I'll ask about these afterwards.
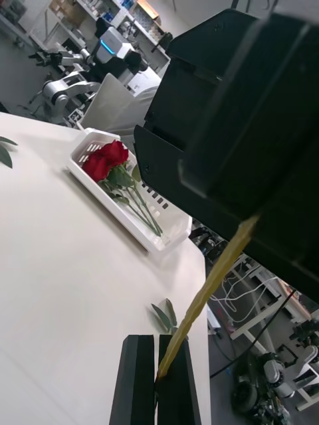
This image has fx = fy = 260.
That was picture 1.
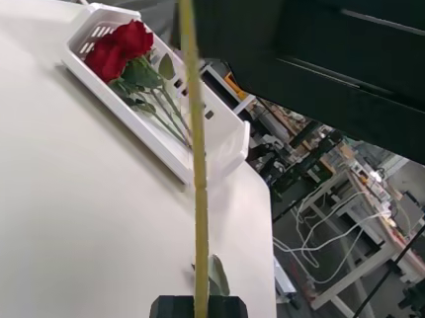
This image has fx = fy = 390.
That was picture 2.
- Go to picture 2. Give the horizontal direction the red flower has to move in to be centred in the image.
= right
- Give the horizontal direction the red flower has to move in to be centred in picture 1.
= right
